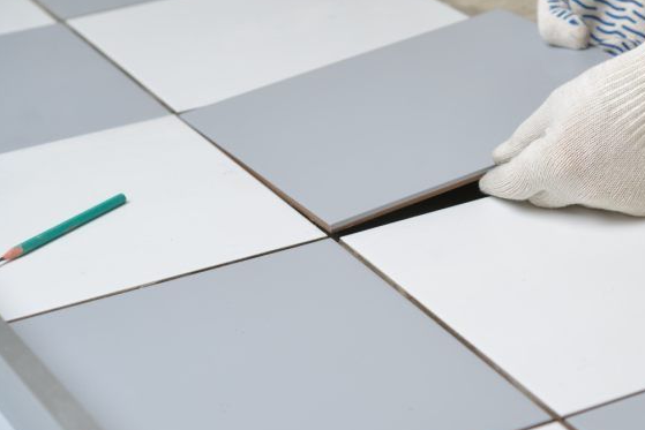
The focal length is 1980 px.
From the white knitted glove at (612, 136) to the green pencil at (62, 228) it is 1.3ft.
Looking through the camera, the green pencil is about 4.8ft away.
